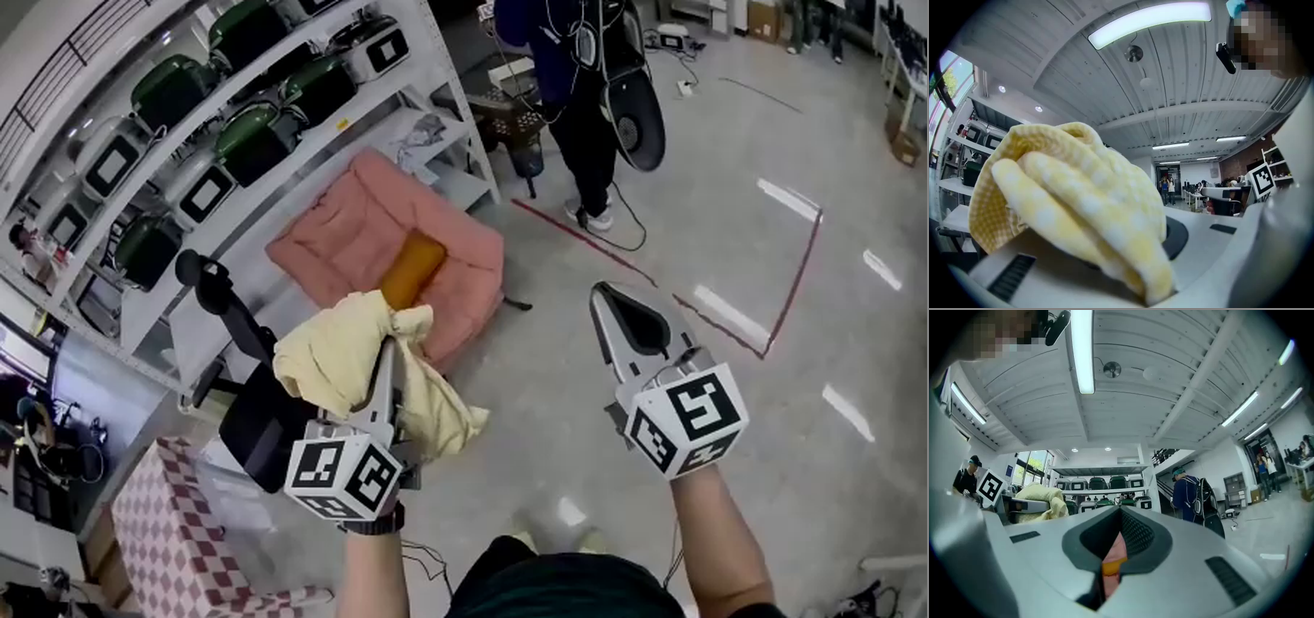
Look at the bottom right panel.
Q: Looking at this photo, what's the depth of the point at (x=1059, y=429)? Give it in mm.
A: 1926 millimeters
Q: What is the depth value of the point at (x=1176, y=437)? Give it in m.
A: 2.690 meters
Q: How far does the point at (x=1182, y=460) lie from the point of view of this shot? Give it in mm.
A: 4297 millimeters
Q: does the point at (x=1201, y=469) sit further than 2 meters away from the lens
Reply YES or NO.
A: YES
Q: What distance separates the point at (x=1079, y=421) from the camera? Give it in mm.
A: 1603 millimeters
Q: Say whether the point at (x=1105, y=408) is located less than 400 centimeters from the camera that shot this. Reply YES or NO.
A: YES
